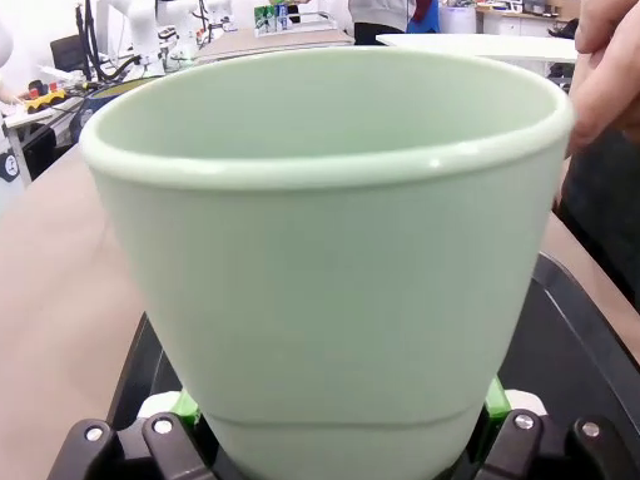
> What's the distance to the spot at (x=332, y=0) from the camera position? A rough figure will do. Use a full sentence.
Relative to the camera, the spot at (x=332, y=0) sits at a depth of 326 cm.
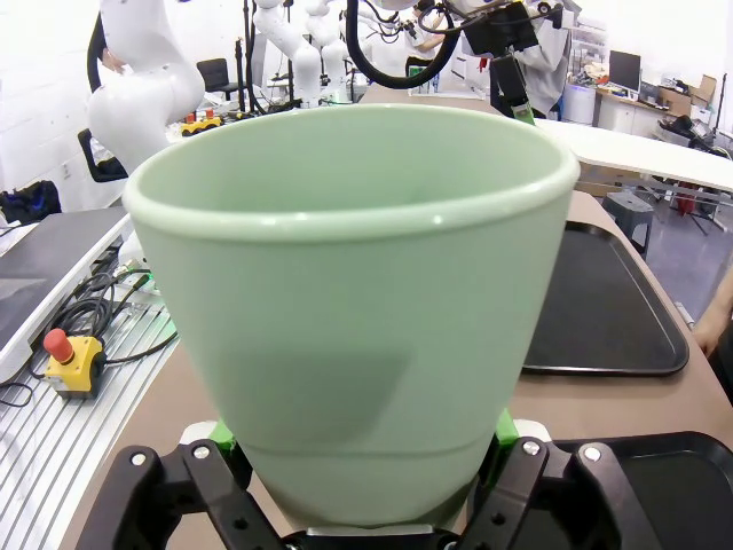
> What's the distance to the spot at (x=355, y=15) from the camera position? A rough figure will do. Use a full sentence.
Relative to the camera, the spot at (x=355, y=15) sits at a depth of 56 cm.
